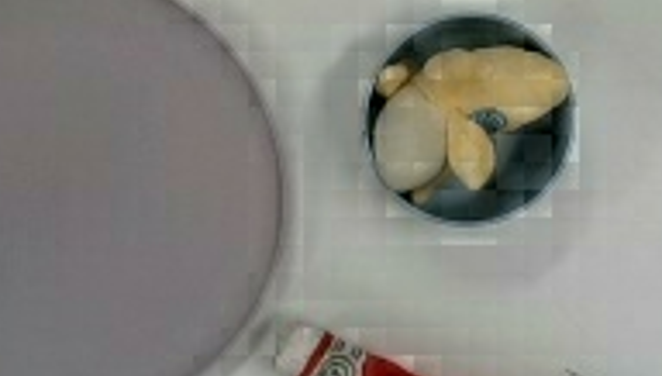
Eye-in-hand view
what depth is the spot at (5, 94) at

About 0.559 m

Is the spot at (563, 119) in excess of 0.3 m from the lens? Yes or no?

Yes

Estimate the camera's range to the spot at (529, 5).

About 0.611 m

